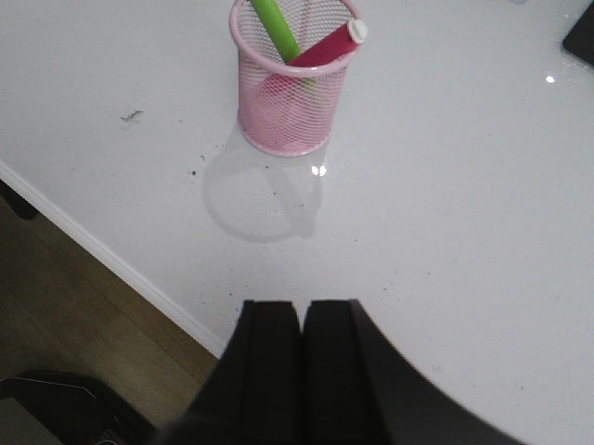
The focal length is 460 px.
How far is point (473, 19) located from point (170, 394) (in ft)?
3.044

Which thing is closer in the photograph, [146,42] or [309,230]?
[309,230]

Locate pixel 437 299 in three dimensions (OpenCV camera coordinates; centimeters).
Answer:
(10.4, 6.4, 33.2)

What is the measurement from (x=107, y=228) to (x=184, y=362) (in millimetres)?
797

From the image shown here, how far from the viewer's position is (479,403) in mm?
302

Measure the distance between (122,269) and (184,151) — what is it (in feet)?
0.346

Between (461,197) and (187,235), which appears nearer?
(187,235)

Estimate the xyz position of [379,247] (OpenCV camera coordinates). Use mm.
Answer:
(64, 27, 346)

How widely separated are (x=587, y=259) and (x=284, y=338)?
350mm

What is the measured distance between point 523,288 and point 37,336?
3.445 ft

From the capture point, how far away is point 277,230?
34.4cm

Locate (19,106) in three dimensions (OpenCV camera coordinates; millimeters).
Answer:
(-220, -85, 371)

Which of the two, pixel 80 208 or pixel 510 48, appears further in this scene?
pixel 510 48

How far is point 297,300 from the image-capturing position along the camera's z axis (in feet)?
1.052

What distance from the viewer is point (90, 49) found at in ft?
1.330

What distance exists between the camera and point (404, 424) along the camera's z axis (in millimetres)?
70

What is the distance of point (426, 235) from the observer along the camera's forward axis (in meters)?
0.355

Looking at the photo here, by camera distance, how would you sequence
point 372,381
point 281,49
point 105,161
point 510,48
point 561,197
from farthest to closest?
point 510,48
point 561,197
point 105,161
point 281,49
point 372,381

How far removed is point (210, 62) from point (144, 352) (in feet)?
2.706

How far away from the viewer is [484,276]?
34.4 cm

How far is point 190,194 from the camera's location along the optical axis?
0.350 meters

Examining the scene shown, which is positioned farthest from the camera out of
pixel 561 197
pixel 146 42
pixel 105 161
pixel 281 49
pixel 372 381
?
pixel 146 42

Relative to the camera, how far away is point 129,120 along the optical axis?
375 millimetres
